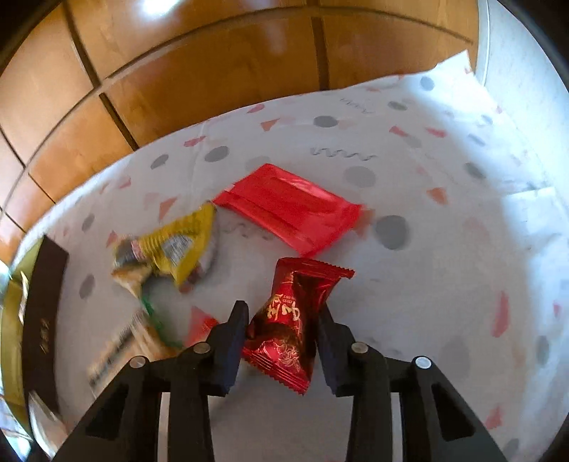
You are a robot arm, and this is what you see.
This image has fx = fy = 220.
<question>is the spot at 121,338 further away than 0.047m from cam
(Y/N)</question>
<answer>Y</answer>
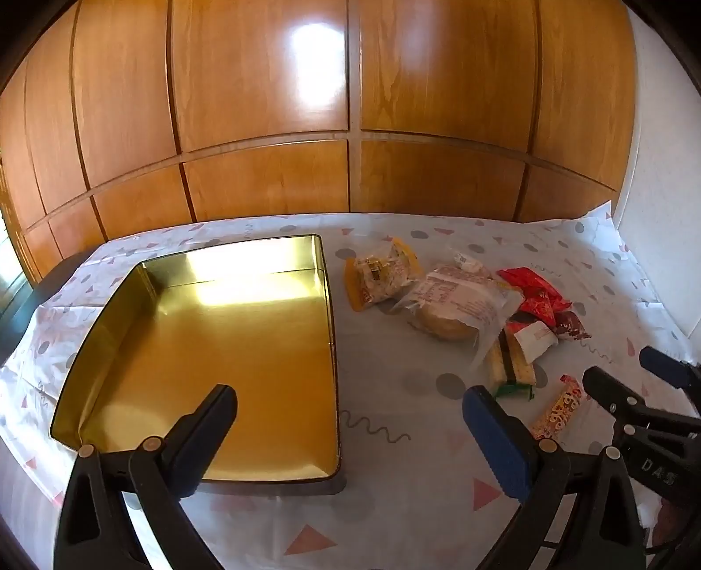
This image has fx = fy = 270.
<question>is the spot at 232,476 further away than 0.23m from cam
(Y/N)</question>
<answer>N</answer>
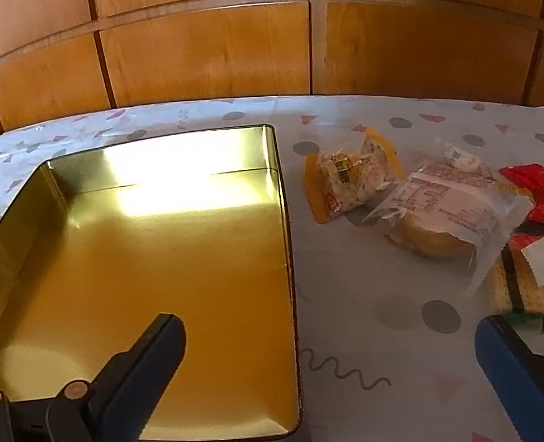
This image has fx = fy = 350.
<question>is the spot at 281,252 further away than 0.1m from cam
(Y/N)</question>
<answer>Y</answer>
